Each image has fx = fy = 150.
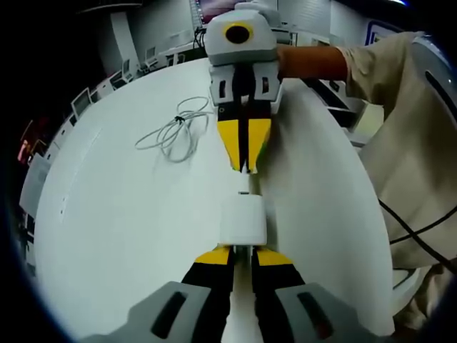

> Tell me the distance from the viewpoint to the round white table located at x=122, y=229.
14.0 cm.
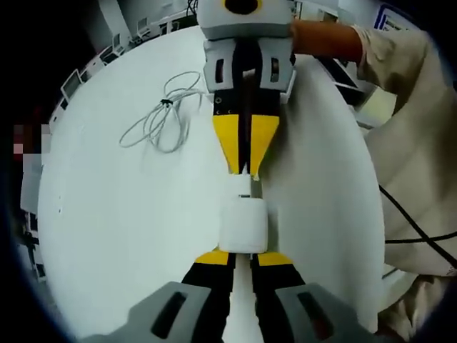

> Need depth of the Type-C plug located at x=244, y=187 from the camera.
The camera is 11.9 cm from the Type-C plug located at x=244, y=187.
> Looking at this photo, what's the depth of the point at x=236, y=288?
Around 11.6 cm.
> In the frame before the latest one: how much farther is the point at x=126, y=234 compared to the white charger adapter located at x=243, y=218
The point at x=126, y=234 is farther by 3.1 cm.
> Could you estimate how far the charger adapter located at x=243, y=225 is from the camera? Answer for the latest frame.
That's 10.3 cm.
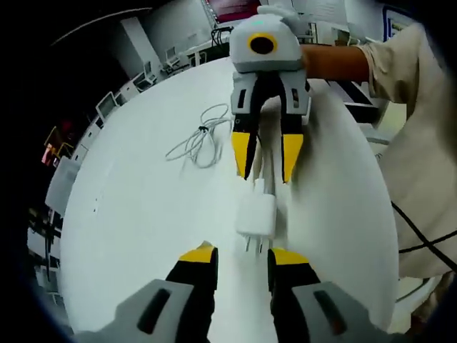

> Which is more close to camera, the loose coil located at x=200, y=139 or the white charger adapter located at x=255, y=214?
I'd say the white charger adapter.
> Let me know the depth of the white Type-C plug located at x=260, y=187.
About 14.9 cm from the camera.
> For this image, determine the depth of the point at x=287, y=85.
Looks like 14.5 cm.
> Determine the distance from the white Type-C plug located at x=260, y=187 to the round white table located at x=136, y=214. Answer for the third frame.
22.0 cm
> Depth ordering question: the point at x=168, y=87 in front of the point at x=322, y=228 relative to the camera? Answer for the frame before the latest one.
no
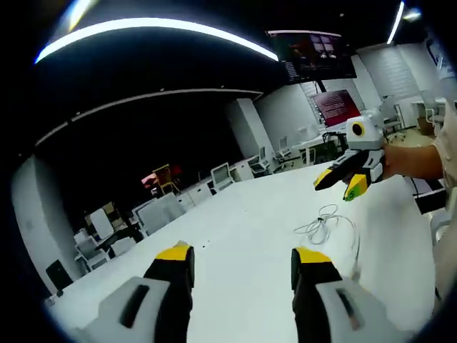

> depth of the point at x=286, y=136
Around 460.1 cm.
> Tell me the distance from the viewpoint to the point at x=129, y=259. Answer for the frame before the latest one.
17.0 cm from the camera.
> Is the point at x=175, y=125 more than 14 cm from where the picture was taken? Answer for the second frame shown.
yes
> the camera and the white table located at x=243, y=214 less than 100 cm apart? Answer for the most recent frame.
yes
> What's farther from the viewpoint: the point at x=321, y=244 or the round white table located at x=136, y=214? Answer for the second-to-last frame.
The round white table located at x=136, y=214 is deeper.
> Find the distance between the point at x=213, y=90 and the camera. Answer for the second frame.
Roughly 11.6 cm.
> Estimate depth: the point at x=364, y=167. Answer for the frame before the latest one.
Depth: 15.5 cm.
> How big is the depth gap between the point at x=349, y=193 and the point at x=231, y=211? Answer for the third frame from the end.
The gap is 2.9 cm.
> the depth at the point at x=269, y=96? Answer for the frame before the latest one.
Maybe 19.2 cm.
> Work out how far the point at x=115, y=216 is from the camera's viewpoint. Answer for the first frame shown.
Estimated at 14.9 cm.
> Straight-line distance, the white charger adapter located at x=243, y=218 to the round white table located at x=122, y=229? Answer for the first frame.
Best guess: 16.1 cm.
